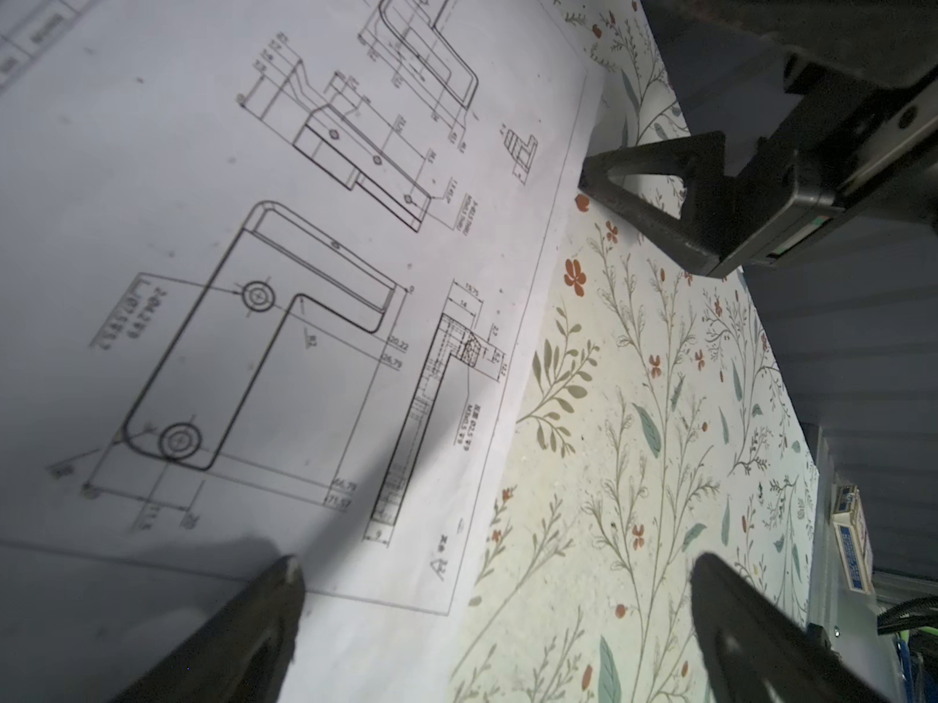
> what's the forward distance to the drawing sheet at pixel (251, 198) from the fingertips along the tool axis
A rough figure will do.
0.05m
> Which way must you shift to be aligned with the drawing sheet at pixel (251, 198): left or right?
Left
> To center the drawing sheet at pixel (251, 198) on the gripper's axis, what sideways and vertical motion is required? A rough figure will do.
Left by 0.06m; up by 0.08m
